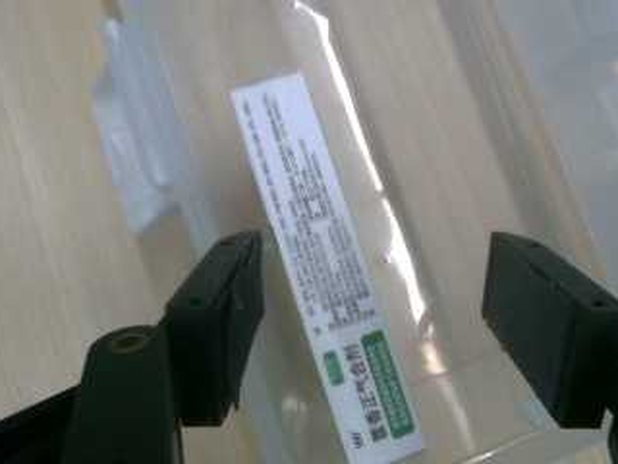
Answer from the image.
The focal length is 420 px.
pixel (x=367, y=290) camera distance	14.9 centimetres
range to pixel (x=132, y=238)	24.5 centimetres
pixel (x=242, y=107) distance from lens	15.7 centimetres
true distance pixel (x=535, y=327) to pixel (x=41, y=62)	29.3 centimetres
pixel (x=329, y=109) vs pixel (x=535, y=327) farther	pixel (x=329, y=109)
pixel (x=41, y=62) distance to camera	25.6 centimetres
